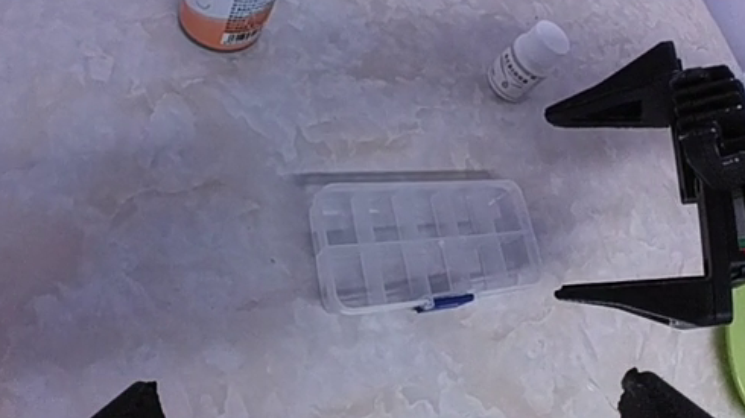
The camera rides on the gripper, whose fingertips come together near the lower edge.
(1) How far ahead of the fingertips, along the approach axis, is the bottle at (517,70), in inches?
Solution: 11.0 inches or so.
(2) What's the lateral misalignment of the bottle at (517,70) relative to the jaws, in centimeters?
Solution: 8.9 centimeters to the right, roughly.
